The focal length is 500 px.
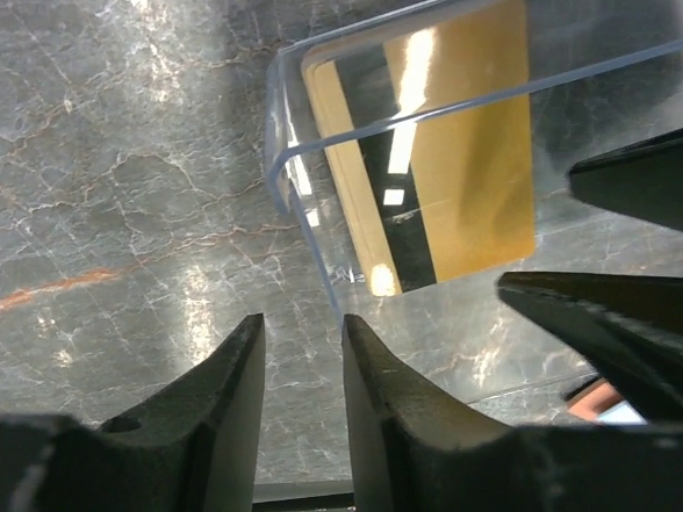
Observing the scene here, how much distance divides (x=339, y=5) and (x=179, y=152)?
63 mm

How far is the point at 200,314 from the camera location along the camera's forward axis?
0.198 metres

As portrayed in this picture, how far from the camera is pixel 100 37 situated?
0.425ft

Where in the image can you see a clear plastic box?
(284, 158)

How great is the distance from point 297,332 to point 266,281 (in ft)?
0.105

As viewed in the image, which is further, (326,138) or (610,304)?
(326,138)

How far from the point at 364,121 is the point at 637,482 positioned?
12.0cm

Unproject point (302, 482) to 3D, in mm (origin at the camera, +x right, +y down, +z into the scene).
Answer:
(-24, 135, 296)

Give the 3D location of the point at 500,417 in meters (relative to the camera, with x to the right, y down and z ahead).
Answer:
(0.085, 0.087, 0.275)

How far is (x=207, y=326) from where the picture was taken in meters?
0.203

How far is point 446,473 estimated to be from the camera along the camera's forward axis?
4.5 centimetres

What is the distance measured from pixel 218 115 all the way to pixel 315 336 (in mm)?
104

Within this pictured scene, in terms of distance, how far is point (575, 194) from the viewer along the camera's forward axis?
16.9cm

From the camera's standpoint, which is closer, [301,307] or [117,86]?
[117,86]

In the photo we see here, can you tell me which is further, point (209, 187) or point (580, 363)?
point (580, 363)

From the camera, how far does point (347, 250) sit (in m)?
0.186

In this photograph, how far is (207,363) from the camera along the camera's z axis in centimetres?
10.2

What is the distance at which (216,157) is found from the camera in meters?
0.156
